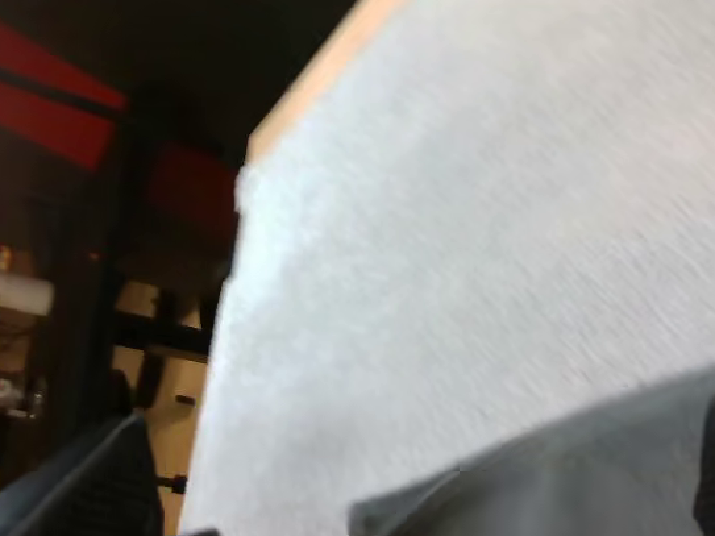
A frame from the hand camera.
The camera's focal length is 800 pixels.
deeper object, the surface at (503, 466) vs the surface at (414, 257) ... the surface at (414, 257)
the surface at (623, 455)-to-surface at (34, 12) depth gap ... 86.3 centimeters
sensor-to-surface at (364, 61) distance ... 58.2 centimeters
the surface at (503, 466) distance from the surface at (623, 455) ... 6.2 centimeters
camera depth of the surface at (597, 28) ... 33.3 centimeters
